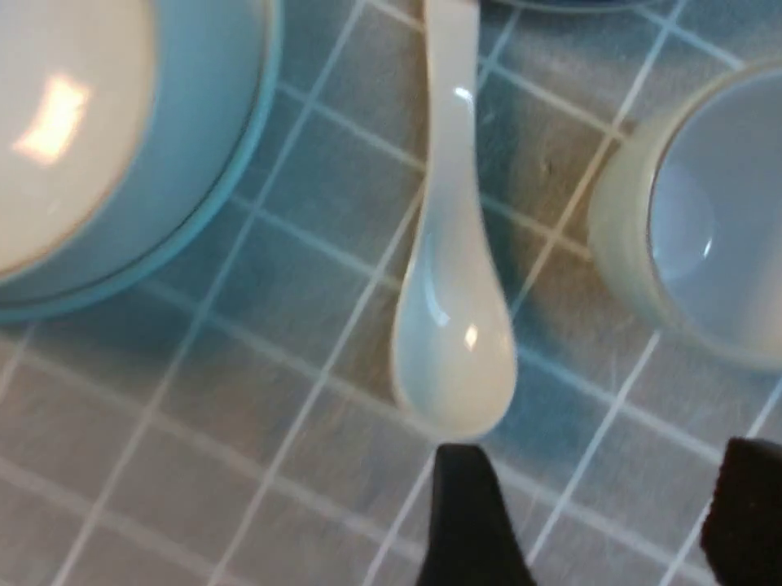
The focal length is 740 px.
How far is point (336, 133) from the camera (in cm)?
25.2
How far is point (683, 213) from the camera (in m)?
0.26
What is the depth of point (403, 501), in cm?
26.3
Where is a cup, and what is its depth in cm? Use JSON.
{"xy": [728, 220], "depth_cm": 25.1}
